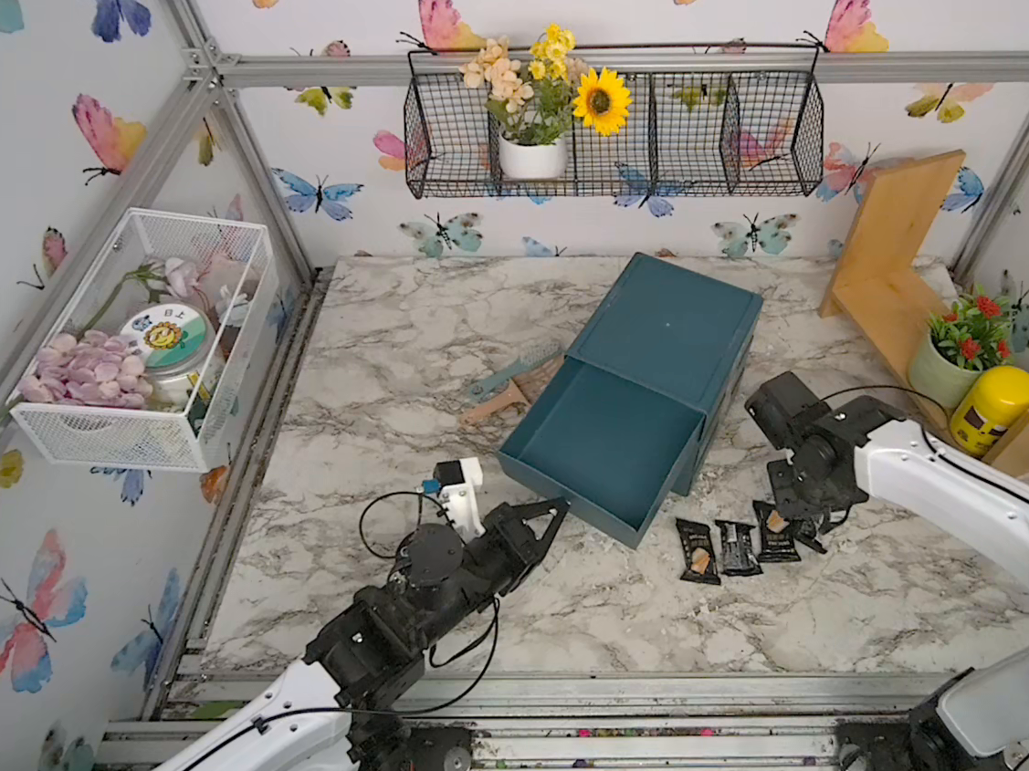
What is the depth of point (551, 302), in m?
1.184
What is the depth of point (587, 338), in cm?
84.6
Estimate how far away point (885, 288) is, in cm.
110.5
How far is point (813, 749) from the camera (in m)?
0.767
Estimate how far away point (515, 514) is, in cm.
69.0
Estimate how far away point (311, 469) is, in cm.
98.6
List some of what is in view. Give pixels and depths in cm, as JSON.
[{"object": "round green tin", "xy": [174, 338], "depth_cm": 66.6}, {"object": "yellow canister", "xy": [1000, 397], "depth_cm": 84.2}, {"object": "white flower pot with sunflower", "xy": [546, 88], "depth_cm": 87.5}]
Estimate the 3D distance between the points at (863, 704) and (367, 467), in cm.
71.1
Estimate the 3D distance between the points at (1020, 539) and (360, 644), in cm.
52.6
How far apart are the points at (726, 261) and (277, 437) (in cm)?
79.6
